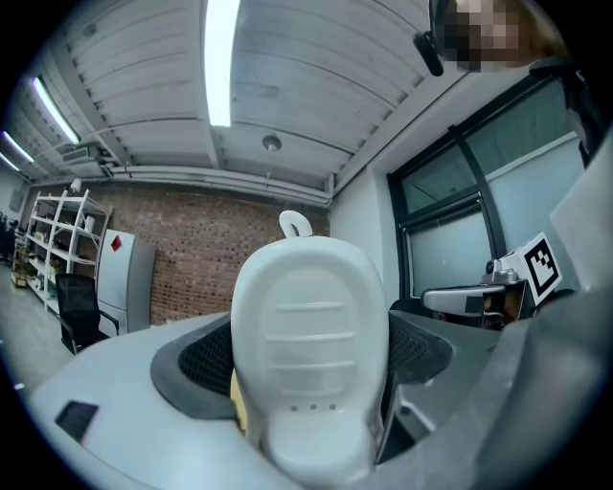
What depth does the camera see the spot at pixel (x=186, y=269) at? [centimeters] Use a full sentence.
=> The spot at pixel (x=186, y=269) lies at roughly 154.3 cm from the camera.
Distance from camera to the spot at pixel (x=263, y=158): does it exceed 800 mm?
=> Yes
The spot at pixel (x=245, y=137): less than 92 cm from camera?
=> No
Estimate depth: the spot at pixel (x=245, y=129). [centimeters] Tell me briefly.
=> The depth of the spot at pixel (x=245, y=129) is 131.5 cm.
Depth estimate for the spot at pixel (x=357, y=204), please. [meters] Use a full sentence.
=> The distance from the camera to the spot at pixel (x=357, y=204) is 1.720 m.
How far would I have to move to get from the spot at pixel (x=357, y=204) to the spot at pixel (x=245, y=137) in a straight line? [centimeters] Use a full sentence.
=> The distance separating the spot at pixel (x=357, y=204) and the spot at pixel (x=245, y=137) is roughly 160.1 cm.
